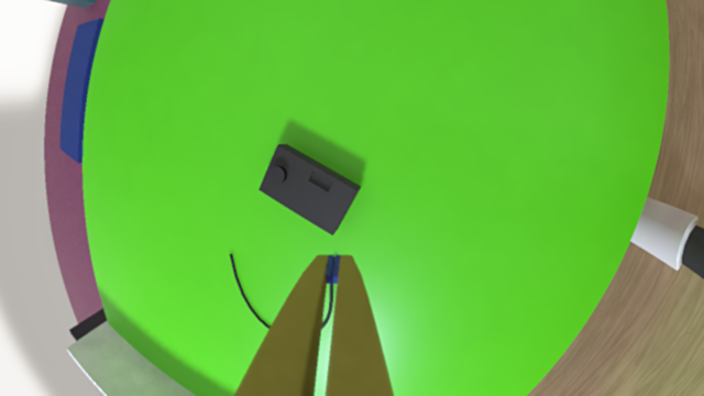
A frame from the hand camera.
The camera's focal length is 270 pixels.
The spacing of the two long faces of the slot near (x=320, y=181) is 10 mm.
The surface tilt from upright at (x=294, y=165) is 90°.
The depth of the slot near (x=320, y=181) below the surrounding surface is 3 mm.
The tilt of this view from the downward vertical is 17°.
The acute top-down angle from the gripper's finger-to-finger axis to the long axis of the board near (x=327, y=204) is 29°.
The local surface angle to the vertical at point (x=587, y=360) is 0°.
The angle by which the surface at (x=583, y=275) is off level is 0°.
